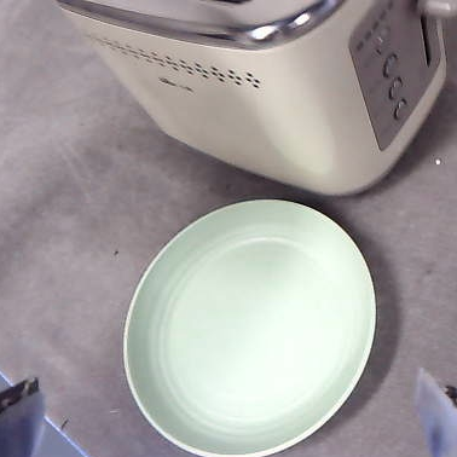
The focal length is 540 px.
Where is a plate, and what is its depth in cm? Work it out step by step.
Pixel: (250, 325)
Edge pixels: (153, 426), (346, 233)
Size in the image = √((346 − 153)² + (426 − 233)²) = 273 px
Real size ≈ 19.6 cm
Depth = focal length × real size ÷ size in the image = 540 × 19.6 ÷ 273 = 38.8 cm
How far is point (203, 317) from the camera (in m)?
0.435
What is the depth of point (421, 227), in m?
0.392
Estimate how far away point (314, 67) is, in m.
0.295
